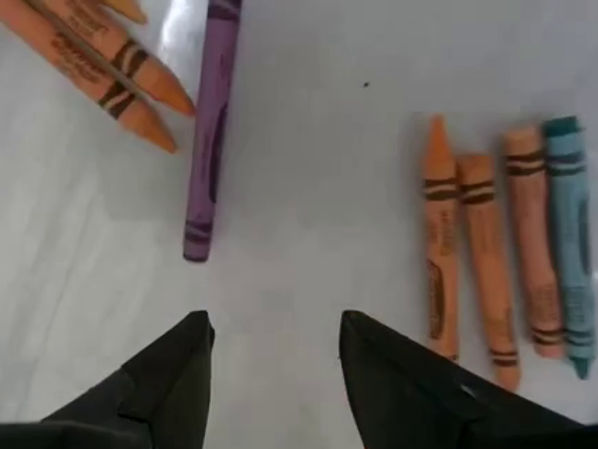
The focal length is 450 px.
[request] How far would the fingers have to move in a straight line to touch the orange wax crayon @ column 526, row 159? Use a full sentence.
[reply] The gap from the gripper tips to the orange wax crayon @ column 526, row 159 is around 8.2 centimeters.
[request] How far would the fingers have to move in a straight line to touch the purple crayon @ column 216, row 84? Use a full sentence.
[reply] The gap from the gripper tips to the purple crayon @ column 216, row 84 is around 6.4 centimeters.
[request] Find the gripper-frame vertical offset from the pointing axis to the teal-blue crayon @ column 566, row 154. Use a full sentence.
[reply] In the end effector's frame, the vertical correction needed to align with the teal-blue crayon @ column 566, row 154 is 4.0 centimeters up.
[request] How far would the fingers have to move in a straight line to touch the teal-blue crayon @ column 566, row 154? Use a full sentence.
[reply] The gap from the gripper tips to the teal-blue crayon @ column 566, row 154 is around 9.1 centimeters.
